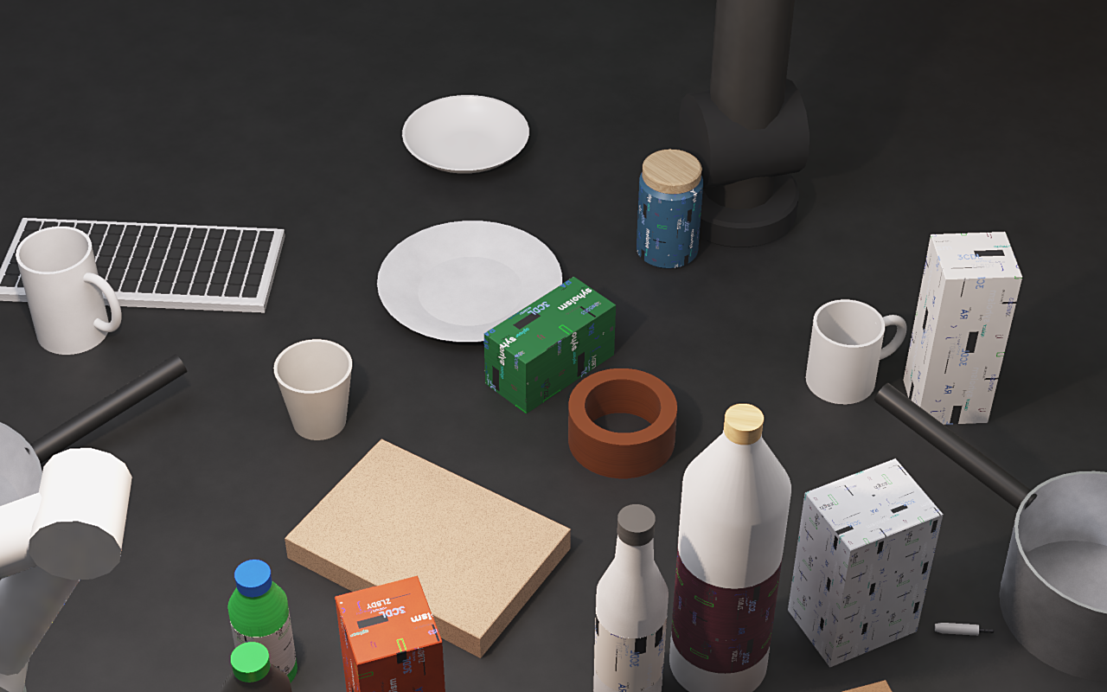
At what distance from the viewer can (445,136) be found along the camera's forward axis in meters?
2.204

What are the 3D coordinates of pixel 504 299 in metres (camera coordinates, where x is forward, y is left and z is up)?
(1.986, 0.053, 0.051)

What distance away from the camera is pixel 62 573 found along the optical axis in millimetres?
1309

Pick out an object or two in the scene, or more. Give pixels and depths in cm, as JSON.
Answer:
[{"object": "plate", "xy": [465, 278], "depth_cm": 201.2}, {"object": "box", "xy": [549, 344], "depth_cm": 183.3}]

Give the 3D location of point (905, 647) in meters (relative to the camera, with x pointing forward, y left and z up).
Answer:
(1.647, -0.319, -0.273)

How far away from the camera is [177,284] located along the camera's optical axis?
198.3 centimetres

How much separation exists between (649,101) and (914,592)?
0.860m

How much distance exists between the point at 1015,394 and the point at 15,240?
3.635ft

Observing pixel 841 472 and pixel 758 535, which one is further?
pixel 841 472

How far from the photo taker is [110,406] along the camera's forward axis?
5.862 feet

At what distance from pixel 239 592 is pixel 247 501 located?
24.3 centimetres

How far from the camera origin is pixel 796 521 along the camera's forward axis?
1758 mm

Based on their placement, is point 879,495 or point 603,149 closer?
point 879,495

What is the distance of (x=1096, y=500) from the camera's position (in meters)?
1.698

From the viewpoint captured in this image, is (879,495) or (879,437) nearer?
(879,495)

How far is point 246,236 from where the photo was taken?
204.3 centimetres

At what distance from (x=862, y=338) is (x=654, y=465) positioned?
0.896ft

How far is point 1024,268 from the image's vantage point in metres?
2.034
